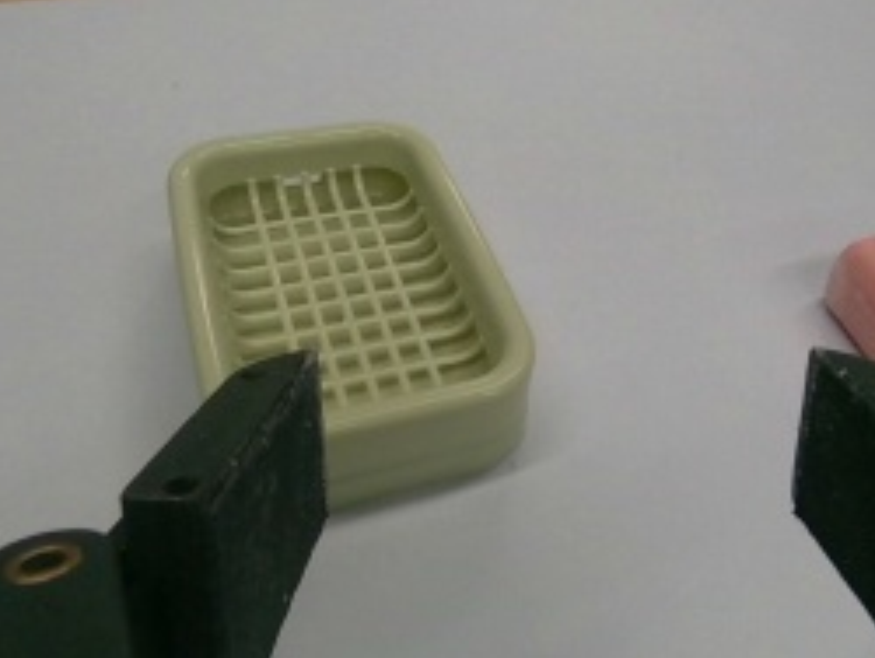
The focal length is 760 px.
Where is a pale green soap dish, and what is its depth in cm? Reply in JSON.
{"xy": [337, 260], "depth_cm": 23.4}
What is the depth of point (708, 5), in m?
0.42
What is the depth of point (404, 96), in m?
0.33
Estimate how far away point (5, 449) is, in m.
0.20
